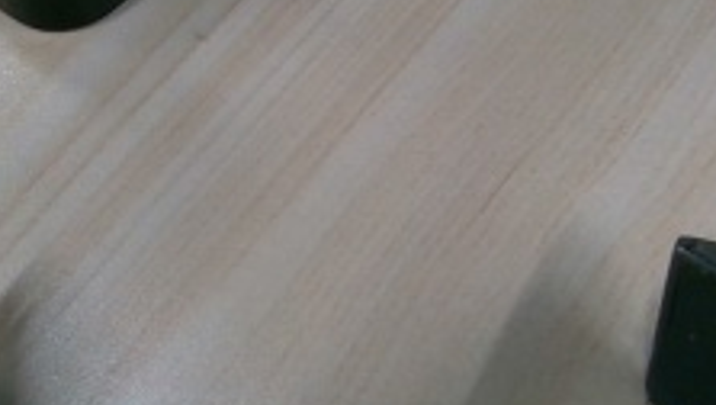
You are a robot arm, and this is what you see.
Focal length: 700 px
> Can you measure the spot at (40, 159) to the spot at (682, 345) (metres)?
0.093 meters
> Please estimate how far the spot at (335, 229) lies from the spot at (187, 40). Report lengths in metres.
0.044 meters
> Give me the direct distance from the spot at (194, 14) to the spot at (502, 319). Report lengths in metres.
0.074 meters
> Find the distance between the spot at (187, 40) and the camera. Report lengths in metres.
0.121 meters
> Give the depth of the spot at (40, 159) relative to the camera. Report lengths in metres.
0.106 meters
